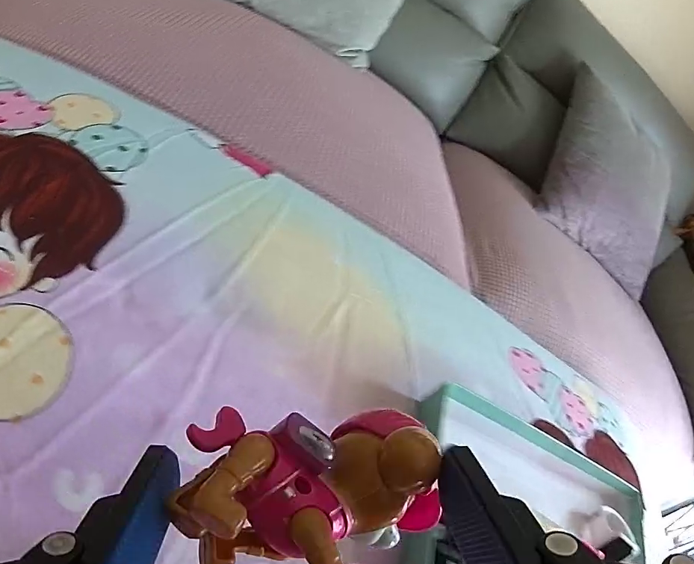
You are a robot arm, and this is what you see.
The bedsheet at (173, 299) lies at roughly 24.9 centimeters from the camera.
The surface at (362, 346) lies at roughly 31.4 centimeters from the camera.
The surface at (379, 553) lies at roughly 22.3 centimeters from the camera.
